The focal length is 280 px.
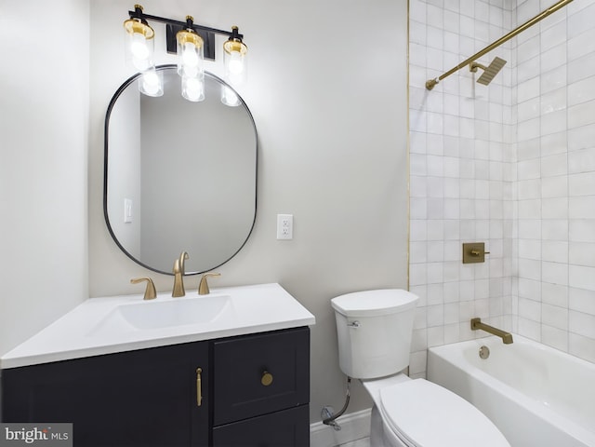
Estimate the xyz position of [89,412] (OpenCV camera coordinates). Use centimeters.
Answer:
(-52, 47, 71)

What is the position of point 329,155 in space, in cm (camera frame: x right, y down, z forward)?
(16, -35, 145)

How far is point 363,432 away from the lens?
5.02 ft

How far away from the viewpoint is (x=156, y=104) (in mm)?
1188

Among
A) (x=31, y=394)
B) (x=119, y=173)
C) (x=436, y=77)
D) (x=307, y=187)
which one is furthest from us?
(x=436, y=77)

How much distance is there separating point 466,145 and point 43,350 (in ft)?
6.88

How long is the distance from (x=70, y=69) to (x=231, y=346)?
1.07 meters

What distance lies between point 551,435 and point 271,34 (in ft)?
6.54

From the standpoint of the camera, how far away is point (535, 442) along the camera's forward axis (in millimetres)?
1101

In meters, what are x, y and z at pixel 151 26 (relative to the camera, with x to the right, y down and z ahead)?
(-0.61, -0.81, 1.18)

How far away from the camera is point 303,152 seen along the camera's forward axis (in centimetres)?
140

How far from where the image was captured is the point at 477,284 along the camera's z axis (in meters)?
1.78

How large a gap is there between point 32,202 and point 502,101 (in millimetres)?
2436

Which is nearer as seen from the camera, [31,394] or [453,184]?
[31,394]

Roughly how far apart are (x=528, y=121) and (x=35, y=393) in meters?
2.56

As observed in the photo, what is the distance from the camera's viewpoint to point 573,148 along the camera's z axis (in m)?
1.56

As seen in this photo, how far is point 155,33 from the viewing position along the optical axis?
3.92 ft

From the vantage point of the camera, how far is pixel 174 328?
2.73ft

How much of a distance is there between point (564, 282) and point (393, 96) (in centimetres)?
142

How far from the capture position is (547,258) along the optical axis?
5.55ft

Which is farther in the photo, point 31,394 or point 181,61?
point 181,61

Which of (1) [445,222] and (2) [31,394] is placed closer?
(2) [31,394]

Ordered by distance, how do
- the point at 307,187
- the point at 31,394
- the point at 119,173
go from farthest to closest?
the point at 307,187 > the point at 119,173 > the point at 31,394
